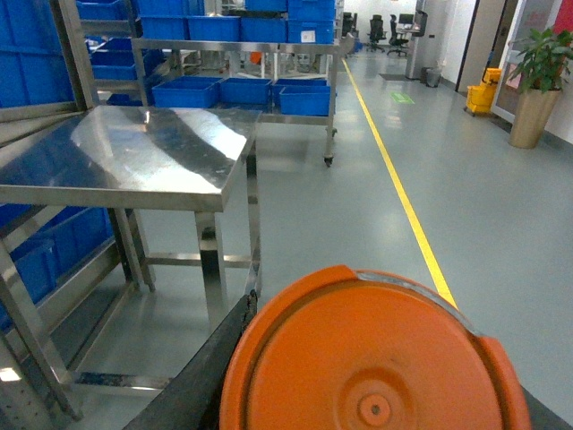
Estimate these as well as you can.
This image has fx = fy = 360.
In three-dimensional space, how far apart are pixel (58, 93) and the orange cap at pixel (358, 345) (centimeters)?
It comes to 135.2 centimeters.
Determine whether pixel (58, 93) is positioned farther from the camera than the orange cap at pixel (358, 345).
Yes.
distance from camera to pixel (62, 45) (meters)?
I'd estimate 1.051 meters.
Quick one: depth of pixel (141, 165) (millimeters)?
I'd estimate 760 millimeters.
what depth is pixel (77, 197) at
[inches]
About 26.0 inches from the camera.
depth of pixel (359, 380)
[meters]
I'd say 0.066 meters.
